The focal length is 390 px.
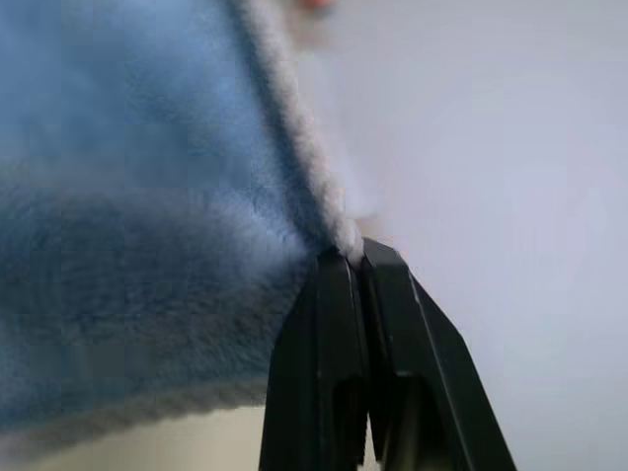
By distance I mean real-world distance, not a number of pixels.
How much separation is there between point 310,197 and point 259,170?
0.053 ft

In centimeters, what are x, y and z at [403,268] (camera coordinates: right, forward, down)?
(1.8, 7.9, 0.7)

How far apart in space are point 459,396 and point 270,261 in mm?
51

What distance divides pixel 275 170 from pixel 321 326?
4.8 centimetres

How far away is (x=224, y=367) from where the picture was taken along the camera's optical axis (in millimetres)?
91

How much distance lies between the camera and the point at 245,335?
9.0 centimetres

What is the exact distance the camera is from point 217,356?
0.092 m

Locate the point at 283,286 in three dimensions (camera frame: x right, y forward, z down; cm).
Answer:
(-0.7, 9.0, 1.2)

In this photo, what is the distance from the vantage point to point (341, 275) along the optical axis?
78 mm

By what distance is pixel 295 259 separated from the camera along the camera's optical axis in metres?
0.092

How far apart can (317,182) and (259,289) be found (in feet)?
0.098

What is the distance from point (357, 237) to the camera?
0.290 feet

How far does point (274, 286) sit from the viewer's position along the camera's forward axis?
0.091 metres

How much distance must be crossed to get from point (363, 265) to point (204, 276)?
0.130ft

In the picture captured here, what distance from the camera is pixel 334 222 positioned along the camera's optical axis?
0.297ft

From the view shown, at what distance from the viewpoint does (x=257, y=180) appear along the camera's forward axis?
100mm

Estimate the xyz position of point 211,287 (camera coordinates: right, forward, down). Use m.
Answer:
(-0.025, 0.095, 0.013)
